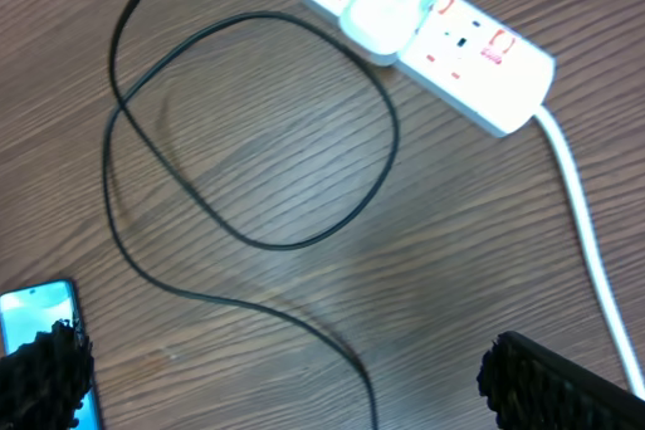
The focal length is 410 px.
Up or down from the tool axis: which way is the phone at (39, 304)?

Down.

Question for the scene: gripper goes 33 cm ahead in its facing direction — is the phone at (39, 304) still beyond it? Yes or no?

No.

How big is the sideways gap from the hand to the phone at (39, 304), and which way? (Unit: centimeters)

22.8 cm left.

